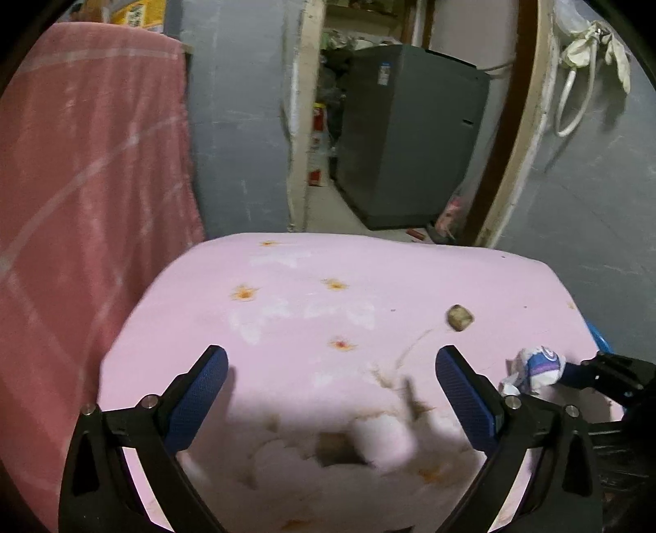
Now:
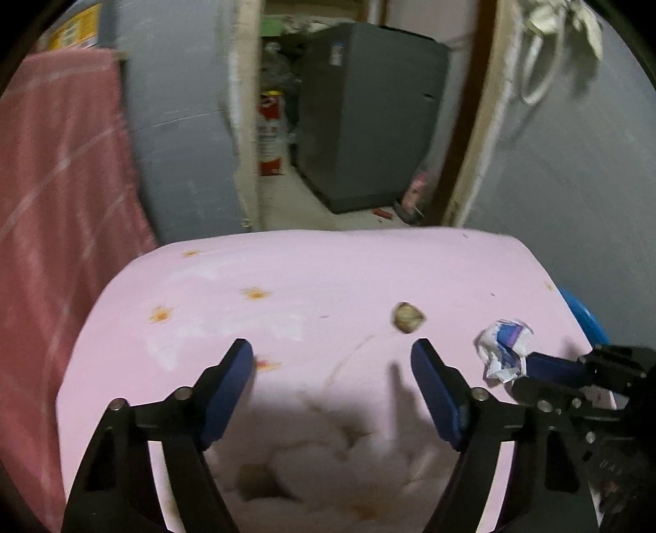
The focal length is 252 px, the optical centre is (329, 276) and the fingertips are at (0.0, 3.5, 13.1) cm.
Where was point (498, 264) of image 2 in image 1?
[531, 283]
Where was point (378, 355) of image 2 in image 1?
[436, 347]
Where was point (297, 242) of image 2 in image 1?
[367, 245]
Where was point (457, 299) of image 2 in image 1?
[498, 307]
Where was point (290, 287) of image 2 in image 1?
[364, 283]
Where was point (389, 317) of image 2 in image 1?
[444, 316]
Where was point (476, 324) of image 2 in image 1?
[513, 331]
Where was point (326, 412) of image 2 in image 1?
[396, 389]
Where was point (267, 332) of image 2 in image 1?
[345, 319]
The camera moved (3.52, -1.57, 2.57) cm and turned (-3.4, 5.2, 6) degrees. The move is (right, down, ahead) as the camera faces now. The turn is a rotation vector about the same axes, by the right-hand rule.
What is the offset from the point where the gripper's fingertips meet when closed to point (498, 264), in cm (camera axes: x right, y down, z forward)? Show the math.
In image 1: (531, 283)
Lens distortion: too large to triangulate
Estimated depth ≈ 20.0 cm
Right of the camera ≈ 16.0 cm
Down from the camera ≈ -1.1 cm
From the fingertips = (right, down, depth) - fingertips = (16.0, -1.1, 20.0) - (0.0, 3.5, 13.1) = (16.0, -4.6, 6.9) cm
Between the fingers? no
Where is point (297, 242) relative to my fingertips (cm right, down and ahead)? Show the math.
In image 1: (367, 245)
Lens distortion: small
Corrected for the turn = (367, 245) rotated by (3.4, -5.2, -6) degrees = (340, 227)
Disparity in x = 340 - 297 = 43 px
Pixels from centre = 340 - 329 = 11 px
Depth = (focal length × move right - pixels from centre × move ahead) / disparity = (252 × 3.52 - 11 × 2.57) / 43 = (887.04 - 28.27) / 43 = 858.77 / 43 = 20.0 cm
Right of the camera = (x - centre x) × depth / focal length = (297 - 329) × 20.0 / 252 = -2.5 cm
Down from the camera = (y - centre y) × depth / focal length = (242 - 276) × 20.0 / 252 = -2.7 cm
From the fingertips = (right, down, depth) - fingertips = (-2.5, -2.7, 20.0) - (0.0, 3.5, 13.1) = (-2.5, -6.2, 6.9) cm
Between the fingers? no
